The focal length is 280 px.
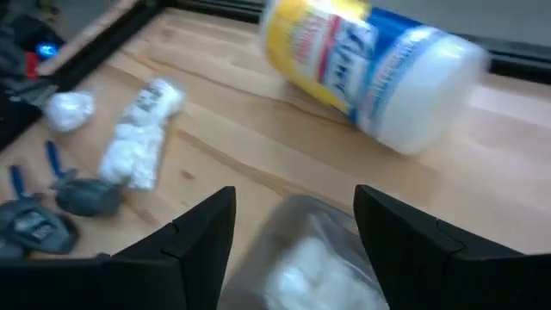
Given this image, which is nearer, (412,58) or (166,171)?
(412,58)

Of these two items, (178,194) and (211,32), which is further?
(211,32)

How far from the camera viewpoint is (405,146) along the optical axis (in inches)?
9.79

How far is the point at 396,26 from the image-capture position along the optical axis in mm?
231

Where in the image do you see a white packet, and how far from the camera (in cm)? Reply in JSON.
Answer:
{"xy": [314, 271], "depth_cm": 20.3}

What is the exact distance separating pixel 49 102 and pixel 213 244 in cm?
53.8

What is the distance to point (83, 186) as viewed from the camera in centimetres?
32.8

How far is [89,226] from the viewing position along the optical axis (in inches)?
13.60

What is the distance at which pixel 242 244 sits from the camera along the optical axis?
281mm

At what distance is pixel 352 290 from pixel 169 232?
17.9 cm

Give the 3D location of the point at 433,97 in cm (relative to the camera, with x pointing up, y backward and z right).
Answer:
(4.3, -21.1, 12.2)

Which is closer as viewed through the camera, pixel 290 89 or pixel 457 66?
pixel 457 66

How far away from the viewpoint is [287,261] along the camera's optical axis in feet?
0.681

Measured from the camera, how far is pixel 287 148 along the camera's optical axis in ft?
1.083

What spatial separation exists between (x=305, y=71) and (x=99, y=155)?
327 mm

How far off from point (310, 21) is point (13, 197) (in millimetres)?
487

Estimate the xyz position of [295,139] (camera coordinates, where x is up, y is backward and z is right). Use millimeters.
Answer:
(17, -334, 26)

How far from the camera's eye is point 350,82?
25.0 cm
